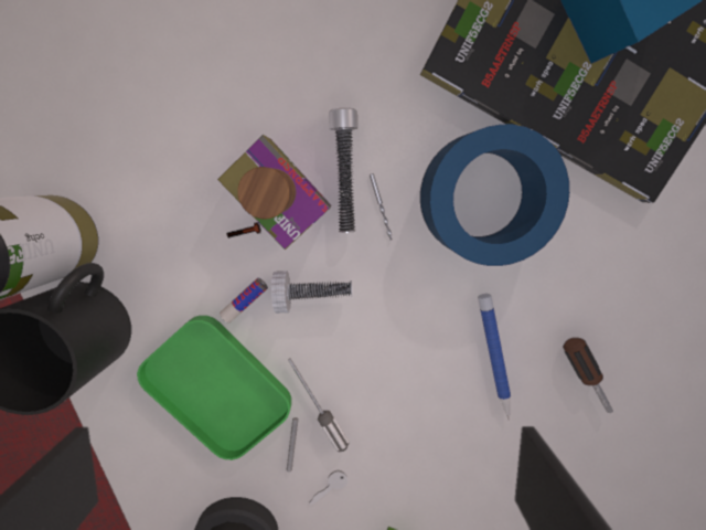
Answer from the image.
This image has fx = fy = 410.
The battery at column 244, row 299 and the cylinder at column 266, row 192: which one is nearer to the camera?
Answer:
the cylinder
Could you estimate how far the bolt at column 302, row 290 is from the camera? (Unit: cm)
Answer:
36.4 centimeters
How do the box at column 305, row 193 and the point at column 189, row 362 compare, which is closer to the camera?
Answer:
the box at column 305, row 193
What's the 3D distance the cylinder at column 266, row 192 to the box at column 305, row 193? (Unit: cm)
Answer:
5.0 centimeters
